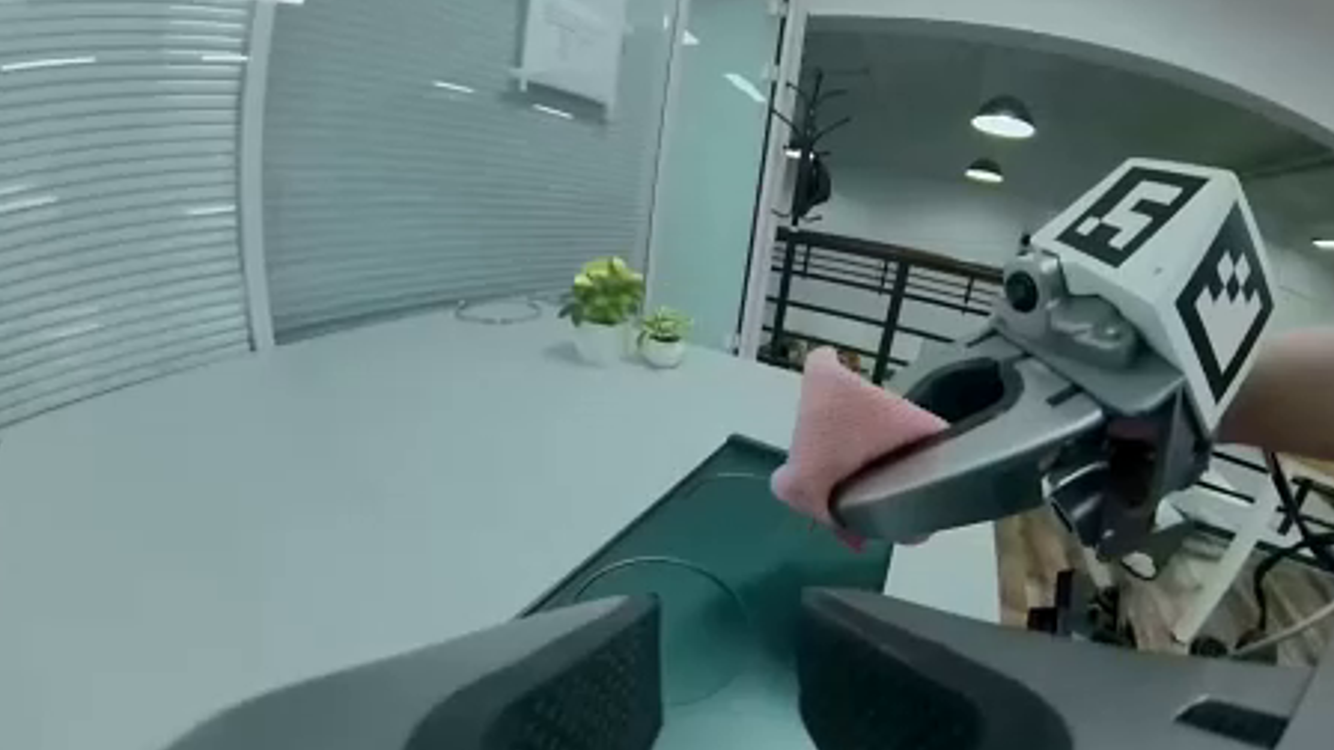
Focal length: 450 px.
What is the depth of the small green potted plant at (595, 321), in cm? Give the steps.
True span: about 15.1 cm
Opposite edges: (581, 356), (620, 260)
Span in pixels = sqrt((620 - 581)^2 + (356 - 260)^2) = 104 px
Depth = focal length * true span / span in pixels = 450 * 15.1 / 104 = 65.3 cm
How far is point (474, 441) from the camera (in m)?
0.408
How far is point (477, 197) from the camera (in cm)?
85.0
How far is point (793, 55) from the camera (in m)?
1.917
